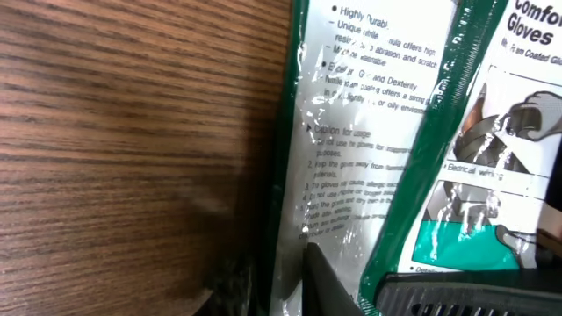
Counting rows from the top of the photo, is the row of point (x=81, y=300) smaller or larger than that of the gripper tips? The row number is larger for point (x=81, y=300).
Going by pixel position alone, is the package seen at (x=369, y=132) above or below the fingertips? In the frame, the package seen at (x=369, y=132) is above the fingertips.
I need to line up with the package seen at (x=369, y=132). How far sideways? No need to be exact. In the left-right direction, the package seen at (x=369, y=132) is displaced from the claw by 3 centimetres right.
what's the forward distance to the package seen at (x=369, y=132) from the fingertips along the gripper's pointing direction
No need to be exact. The fingertips would come level with the package seen at (x=369, y=132) after a forward move of 2 centimetres.
